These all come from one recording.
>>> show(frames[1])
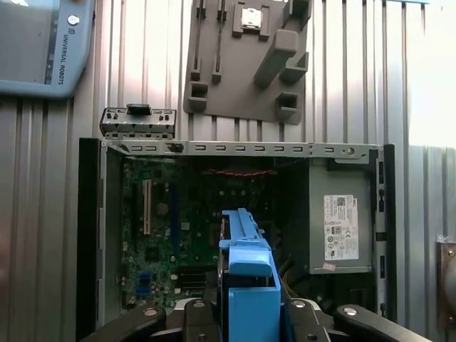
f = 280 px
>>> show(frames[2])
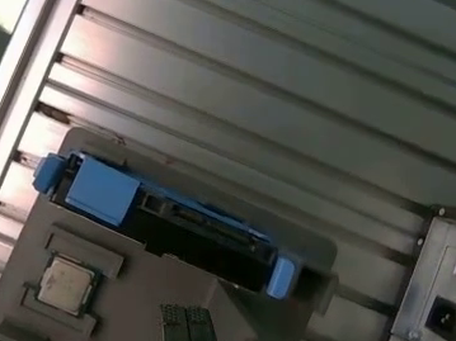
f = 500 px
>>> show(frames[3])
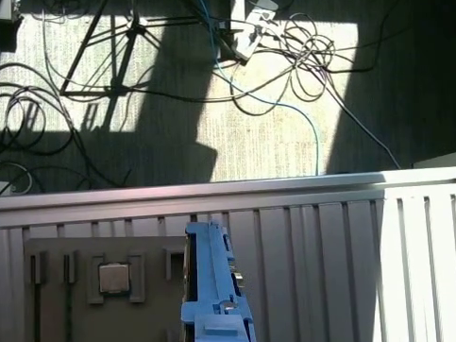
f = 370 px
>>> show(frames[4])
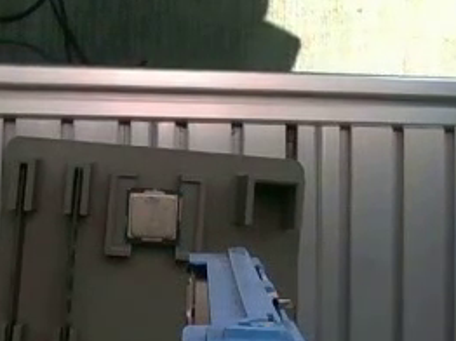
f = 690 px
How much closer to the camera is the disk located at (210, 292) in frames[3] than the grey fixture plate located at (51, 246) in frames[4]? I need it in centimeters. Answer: 31.7
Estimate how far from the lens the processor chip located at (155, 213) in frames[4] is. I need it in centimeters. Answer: 46.6
